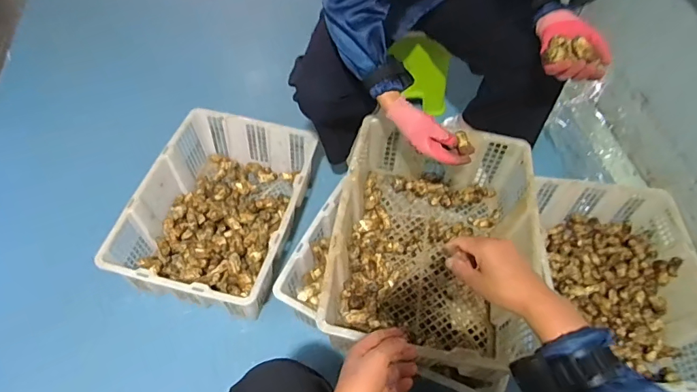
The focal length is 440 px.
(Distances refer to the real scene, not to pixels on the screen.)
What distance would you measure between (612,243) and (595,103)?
1.488ft

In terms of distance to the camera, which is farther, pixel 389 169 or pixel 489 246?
pixel 389 169

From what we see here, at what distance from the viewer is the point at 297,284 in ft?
3.26

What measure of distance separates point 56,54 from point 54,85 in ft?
0.51

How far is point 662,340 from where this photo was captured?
1001mm

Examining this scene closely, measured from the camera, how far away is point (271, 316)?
1.05 meters

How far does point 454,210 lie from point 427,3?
494 millimetres

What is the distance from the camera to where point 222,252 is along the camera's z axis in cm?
107.2

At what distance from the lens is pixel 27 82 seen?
1637mm

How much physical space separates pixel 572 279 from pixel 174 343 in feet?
3.17

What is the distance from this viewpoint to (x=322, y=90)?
3.099 ft

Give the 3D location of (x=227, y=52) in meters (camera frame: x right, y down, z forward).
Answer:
(-0.486, -0.580, 1.778)

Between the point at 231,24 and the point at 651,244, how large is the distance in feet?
5.53

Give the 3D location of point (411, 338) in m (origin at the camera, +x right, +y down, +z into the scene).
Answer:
(0.117, 0.265, 0.819)

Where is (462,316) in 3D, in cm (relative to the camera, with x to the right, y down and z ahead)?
(22.9, 24.2, 88.8)

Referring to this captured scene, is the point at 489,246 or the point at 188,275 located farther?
the point at 188,275

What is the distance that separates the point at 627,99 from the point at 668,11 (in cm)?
25.7

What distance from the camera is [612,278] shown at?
1.07 m

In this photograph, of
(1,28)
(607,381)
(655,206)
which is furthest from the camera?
(1,28)

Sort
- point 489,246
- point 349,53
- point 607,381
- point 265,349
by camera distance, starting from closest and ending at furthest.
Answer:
1. point 607,381
2. point 489,246
3. point 349,53
4. point 265,349

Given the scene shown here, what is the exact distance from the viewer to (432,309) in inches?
35.14

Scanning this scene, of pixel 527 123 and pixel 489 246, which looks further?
pixel 527 123

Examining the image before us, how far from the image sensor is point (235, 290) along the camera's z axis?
1.01 metres
